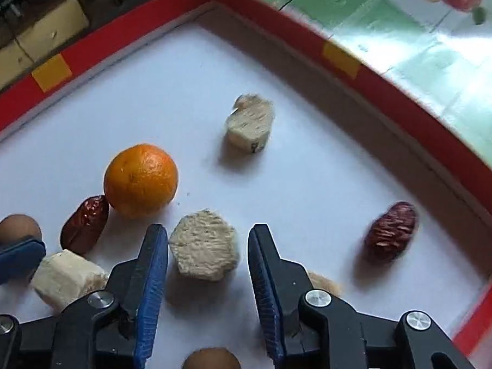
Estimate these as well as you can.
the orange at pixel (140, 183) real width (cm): 3.3
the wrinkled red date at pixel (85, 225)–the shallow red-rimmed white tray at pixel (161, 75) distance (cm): 11.4
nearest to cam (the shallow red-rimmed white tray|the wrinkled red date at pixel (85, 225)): wrinkled red date
